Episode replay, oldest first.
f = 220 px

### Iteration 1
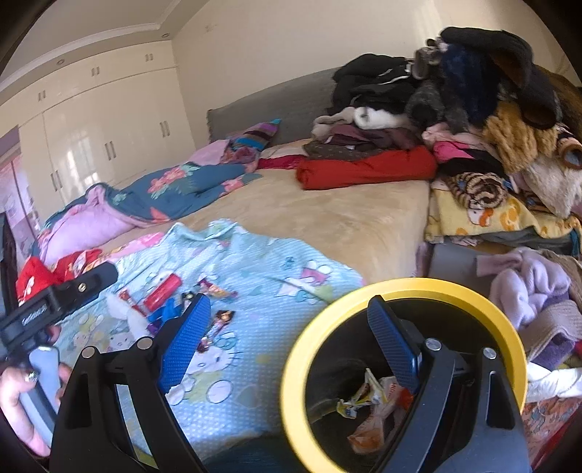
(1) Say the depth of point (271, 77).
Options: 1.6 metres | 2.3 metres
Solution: 1.6 metres

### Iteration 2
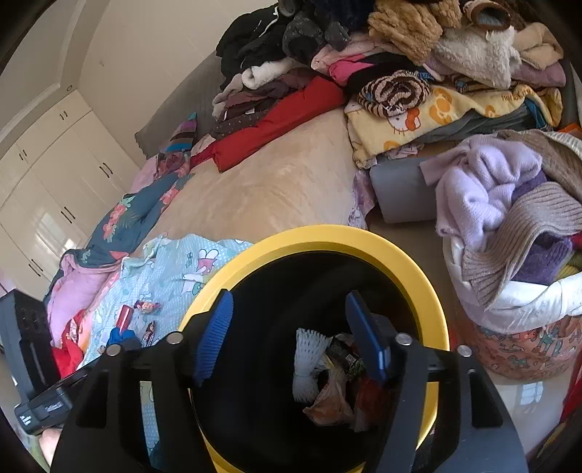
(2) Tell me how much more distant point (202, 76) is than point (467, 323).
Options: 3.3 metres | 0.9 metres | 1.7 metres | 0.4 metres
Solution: 0.9 metres
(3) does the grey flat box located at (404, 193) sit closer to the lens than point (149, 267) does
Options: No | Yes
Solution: No

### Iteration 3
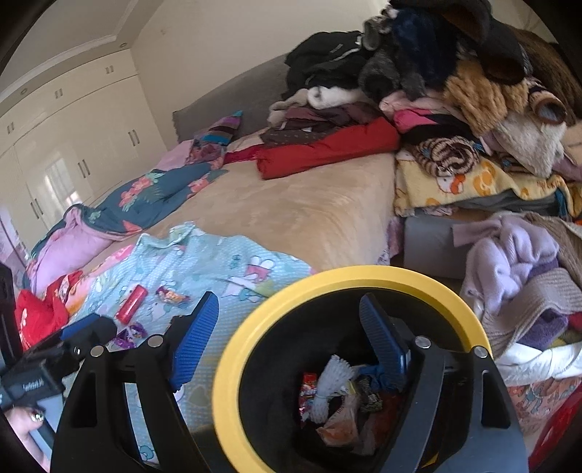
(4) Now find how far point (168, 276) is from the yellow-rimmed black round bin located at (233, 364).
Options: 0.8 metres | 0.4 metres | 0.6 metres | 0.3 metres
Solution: 0.3 metres
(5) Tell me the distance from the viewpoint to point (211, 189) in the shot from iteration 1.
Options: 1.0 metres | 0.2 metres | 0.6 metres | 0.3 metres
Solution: 1.0 metres
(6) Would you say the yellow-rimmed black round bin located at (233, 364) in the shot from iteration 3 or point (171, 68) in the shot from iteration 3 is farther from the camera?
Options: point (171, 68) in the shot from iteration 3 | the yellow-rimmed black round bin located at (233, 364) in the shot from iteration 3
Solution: point (171, 68) in the shot from iteration 3
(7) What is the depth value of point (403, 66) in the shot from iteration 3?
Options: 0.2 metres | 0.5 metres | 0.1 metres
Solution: 0.5 metres
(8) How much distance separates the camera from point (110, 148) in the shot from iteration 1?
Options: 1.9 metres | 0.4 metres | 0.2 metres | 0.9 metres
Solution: 1.9 metres
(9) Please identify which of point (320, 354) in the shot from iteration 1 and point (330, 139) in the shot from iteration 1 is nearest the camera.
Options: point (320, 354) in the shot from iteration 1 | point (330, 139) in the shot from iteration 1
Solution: point (320, 354) in the shot from iteration 1
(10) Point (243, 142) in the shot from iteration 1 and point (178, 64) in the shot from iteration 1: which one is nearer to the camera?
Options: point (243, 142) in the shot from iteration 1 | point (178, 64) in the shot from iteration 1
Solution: point (243, 142) in the shot from iteration 1
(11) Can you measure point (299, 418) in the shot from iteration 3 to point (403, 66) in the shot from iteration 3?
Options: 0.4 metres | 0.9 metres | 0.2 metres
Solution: 0.9 metres
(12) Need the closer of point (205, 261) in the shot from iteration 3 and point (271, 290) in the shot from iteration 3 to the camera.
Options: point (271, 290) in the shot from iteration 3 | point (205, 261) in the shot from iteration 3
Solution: point (271, 290) in the shot from iteration 3
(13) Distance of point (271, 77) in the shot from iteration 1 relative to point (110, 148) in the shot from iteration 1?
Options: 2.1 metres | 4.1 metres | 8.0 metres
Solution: 2.1 metres
